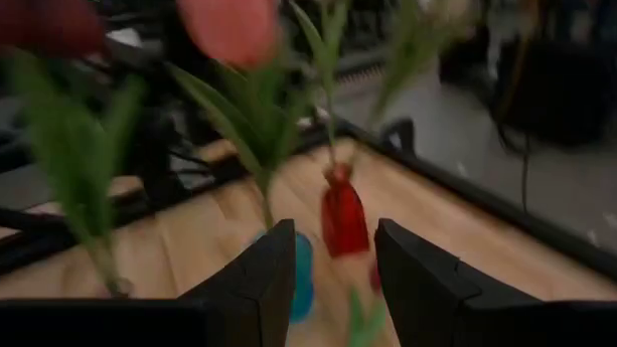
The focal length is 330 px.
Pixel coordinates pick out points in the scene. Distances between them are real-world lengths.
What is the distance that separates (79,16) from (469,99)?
294.4cm

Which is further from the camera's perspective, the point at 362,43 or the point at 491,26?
the point at 362,43

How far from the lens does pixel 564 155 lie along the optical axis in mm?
1859

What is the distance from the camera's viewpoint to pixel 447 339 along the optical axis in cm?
6.2

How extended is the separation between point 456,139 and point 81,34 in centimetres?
230.1

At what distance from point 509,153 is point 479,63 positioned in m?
1.37

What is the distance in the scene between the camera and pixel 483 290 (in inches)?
2.39

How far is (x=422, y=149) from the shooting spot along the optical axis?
6.993 ft

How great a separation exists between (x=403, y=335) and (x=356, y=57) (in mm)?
4315

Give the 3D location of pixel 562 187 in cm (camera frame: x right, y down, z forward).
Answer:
(129.0, 7.2, 164.3)

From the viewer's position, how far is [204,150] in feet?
2.18

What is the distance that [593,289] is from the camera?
1.050 feet

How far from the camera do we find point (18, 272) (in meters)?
0.46

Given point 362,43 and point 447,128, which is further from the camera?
point 362,43

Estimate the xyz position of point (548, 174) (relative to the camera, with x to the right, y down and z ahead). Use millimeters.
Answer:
(1288, 5, 1738)

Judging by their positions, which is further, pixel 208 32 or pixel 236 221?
pixel 236 221

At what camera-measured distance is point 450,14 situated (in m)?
0.22
